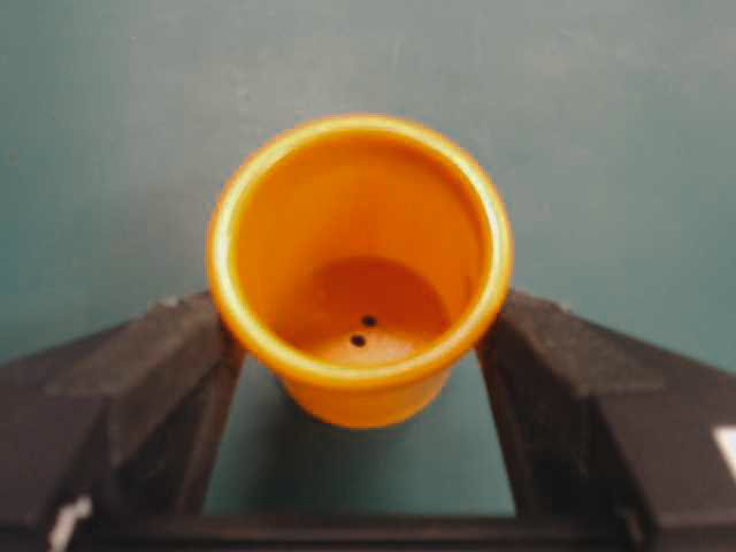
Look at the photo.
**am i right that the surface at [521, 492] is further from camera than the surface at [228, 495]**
No.

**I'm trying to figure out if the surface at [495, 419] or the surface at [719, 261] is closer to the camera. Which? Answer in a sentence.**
The surface at [495, 419] is in front.

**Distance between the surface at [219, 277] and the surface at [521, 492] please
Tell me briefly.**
~0.068 metres

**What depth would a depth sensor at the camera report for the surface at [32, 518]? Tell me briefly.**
Around 0.086 metres.

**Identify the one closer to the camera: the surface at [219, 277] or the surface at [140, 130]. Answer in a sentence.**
The surface at [219, 277] is nearer the lens.

